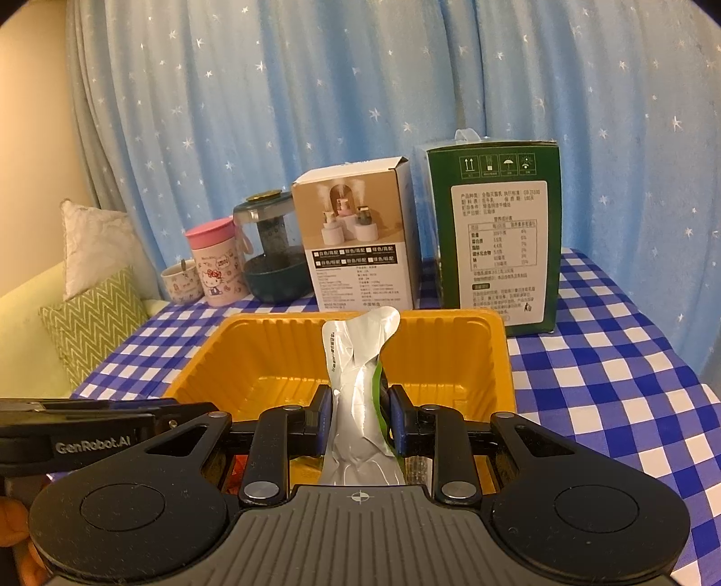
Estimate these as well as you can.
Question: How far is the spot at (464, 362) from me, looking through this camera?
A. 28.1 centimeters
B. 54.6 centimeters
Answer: A.

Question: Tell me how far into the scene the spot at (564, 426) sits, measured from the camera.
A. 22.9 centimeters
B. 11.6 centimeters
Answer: A.

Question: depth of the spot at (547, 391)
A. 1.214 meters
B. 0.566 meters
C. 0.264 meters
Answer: C.

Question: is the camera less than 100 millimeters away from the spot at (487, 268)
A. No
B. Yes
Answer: A.

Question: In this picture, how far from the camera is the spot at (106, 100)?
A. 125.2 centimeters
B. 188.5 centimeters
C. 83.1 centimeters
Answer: C.

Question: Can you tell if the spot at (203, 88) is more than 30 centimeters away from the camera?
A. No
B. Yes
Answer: B.

